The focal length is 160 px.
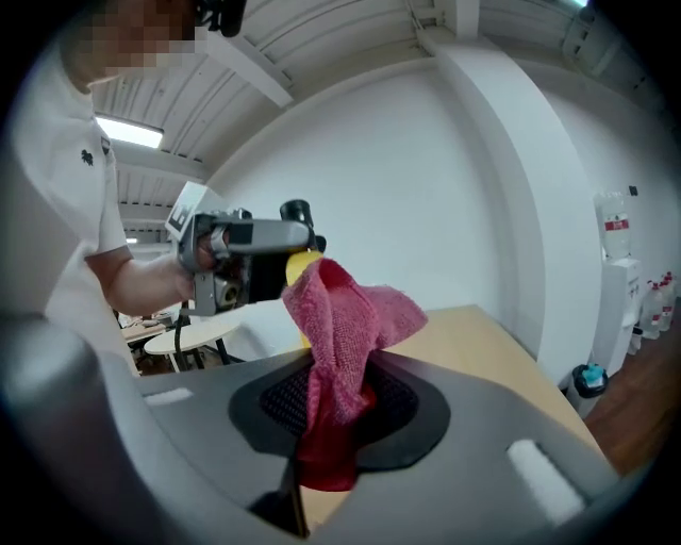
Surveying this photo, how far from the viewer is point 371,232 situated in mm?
1002

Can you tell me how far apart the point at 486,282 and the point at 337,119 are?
1.560 m

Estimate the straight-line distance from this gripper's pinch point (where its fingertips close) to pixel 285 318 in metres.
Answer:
1.420

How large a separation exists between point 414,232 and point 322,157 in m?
0.883

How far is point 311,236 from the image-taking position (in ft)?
0.444

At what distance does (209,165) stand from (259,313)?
7.387ft

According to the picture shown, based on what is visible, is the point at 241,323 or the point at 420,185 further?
the point at 241,323

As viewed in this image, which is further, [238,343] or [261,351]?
[238,343]

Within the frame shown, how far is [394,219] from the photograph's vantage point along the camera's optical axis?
36.98 inches

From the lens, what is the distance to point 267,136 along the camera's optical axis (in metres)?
1.292

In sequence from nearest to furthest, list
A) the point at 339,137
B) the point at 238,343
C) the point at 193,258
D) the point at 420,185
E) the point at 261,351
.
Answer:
1. the point at 193,258
2. the point at 420,185
3. the point at 339,137
4. the point at 261,351
5. the point at 238,343

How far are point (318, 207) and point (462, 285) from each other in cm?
108.8

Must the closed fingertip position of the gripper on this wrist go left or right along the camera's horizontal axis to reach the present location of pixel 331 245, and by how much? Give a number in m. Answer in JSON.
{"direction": "left", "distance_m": 0.066}

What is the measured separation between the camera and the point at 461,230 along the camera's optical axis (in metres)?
0.791

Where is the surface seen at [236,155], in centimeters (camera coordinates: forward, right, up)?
(150.5, -127.7, 137.8)

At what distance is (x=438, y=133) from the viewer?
75.5 centimetres

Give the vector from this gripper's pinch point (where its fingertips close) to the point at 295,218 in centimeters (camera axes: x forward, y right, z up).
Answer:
(4.2, -3.8, 10.2)

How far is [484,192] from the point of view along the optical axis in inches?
27.77

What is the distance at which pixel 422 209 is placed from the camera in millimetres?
866

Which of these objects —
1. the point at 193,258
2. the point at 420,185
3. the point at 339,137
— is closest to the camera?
the point at 193,258

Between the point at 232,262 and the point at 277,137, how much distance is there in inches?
68.61

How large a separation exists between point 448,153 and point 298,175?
1.099 m

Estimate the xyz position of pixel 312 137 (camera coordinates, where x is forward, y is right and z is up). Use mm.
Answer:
(1101, -245, 1088)

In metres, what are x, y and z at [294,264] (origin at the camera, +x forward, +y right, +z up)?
(0.139, -0.042, 0.004)

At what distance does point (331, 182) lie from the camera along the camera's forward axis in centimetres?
107.7

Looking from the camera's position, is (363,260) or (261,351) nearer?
(363,260)

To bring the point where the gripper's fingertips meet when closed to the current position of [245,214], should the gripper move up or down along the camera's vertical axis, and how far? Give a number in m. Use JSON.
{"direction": "up", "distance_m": 0.126}
